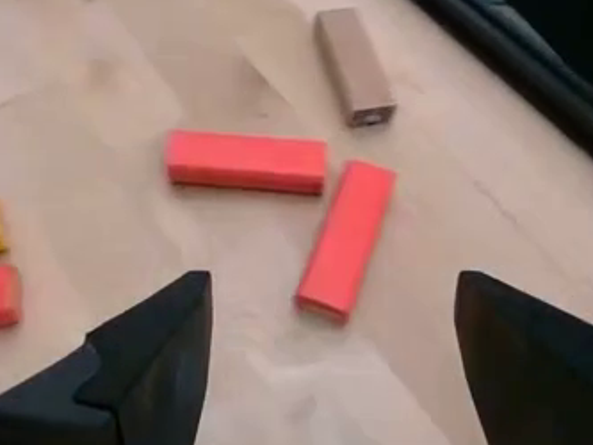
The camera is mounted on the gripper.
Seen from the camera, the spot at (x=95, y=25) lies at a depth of 33.0 cm.
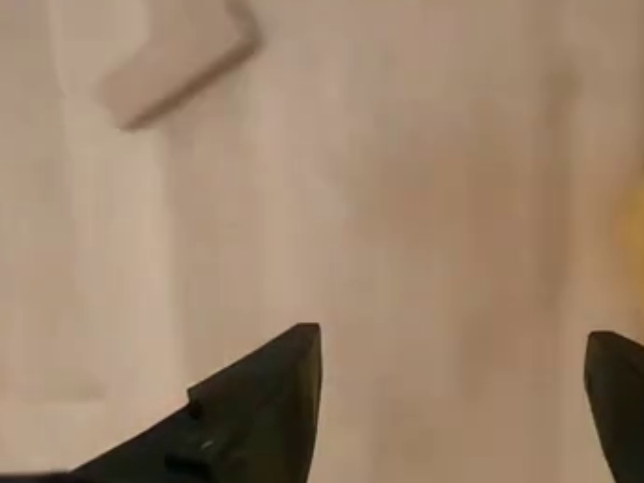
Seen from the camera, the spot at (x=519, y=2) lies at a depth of 27.1 cm.
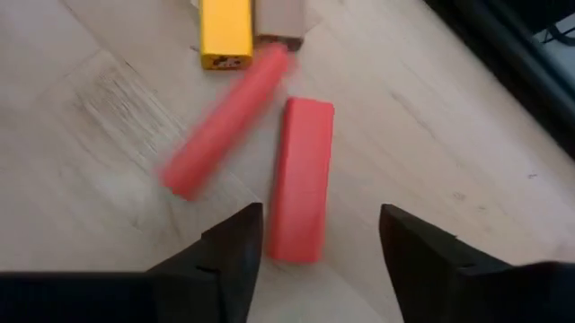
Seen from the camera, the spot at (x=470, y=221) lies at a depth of 16.4 cm.
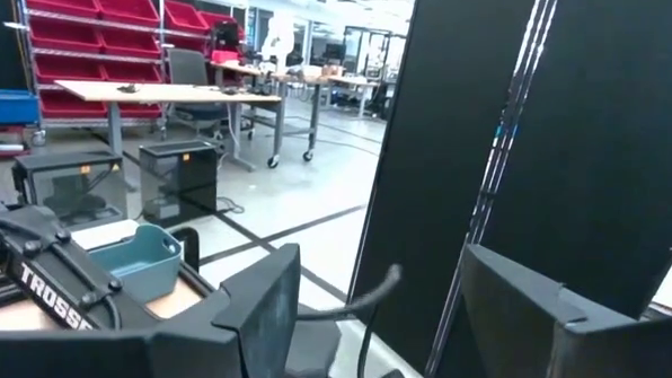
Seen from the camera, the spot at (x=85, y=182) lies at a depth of 206.8 cm.
